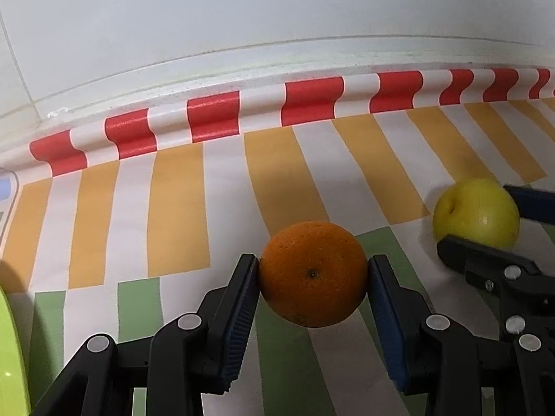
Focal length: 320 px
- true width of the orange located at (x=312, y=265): 38 mm
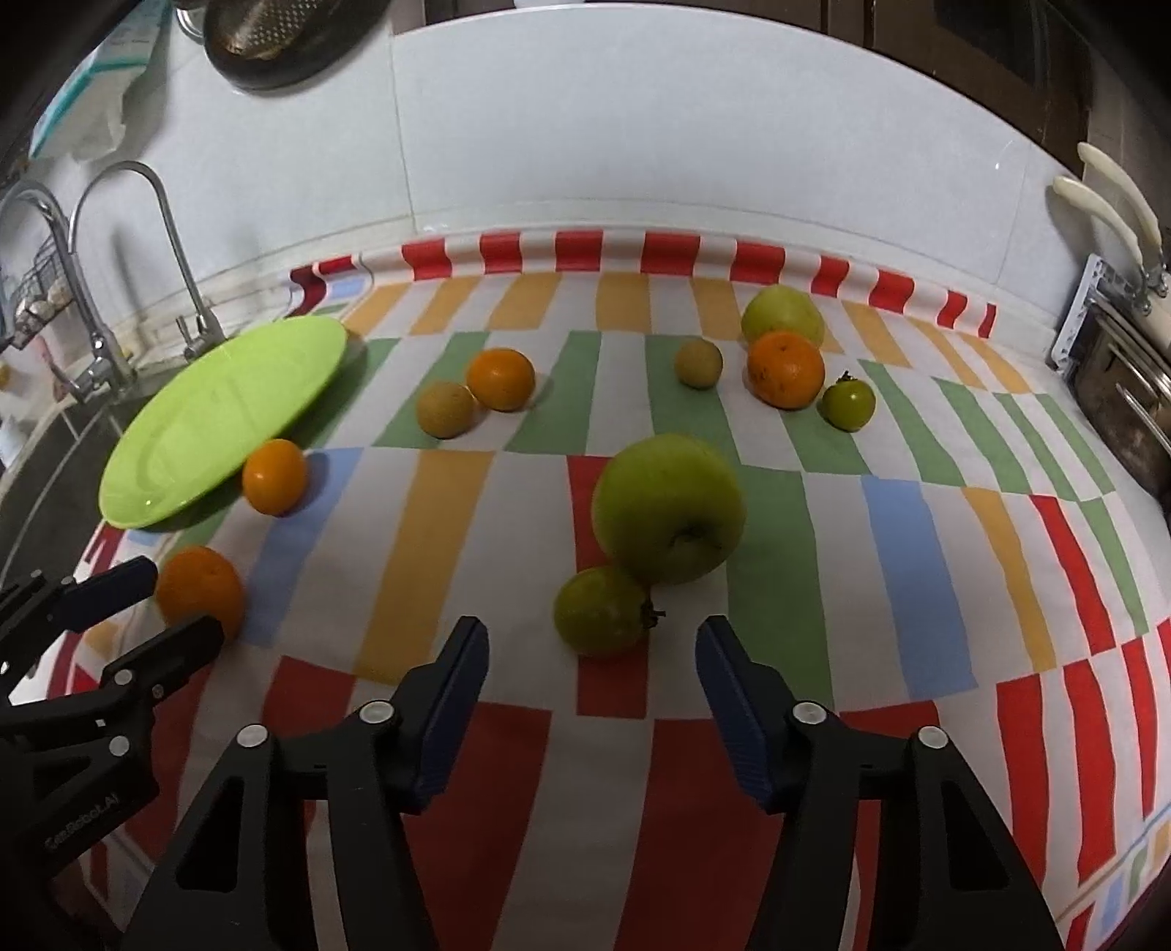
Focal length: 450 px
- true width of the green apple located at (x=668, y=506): 46 mm
